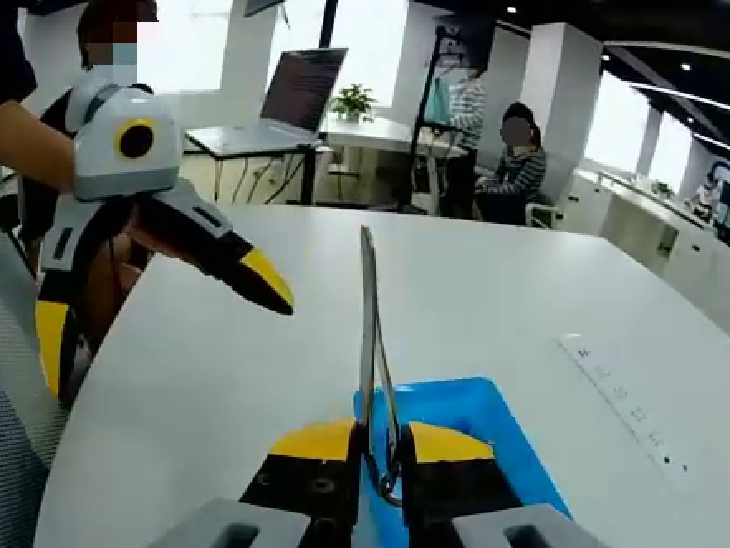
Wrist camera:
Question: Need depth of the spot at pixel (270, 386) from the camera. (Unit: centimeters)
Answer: The spot at pixel (270, 386) is at a depth of 30.4 centimeters.

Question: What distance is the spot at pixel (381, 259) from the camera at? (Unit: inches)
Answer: From the viewpoint of this photo, the spot at pixel (381, 259) is 22.4 inches away.

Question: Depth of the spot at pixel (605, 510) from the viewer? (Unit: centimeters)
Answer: Relative to the camera, the spot at pixel (605, 510) sits at a depth of 19.9 centimeters.

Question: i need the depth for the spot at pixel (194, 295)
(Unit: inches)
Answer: Measured from the camera, the spot at pixel (194, 295) is 15.9 inches away.

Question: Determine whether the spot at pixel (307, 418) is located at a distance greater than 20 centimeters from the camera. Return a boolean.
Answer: True

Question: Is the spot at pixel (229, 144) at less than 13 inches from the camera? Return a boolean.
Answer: False

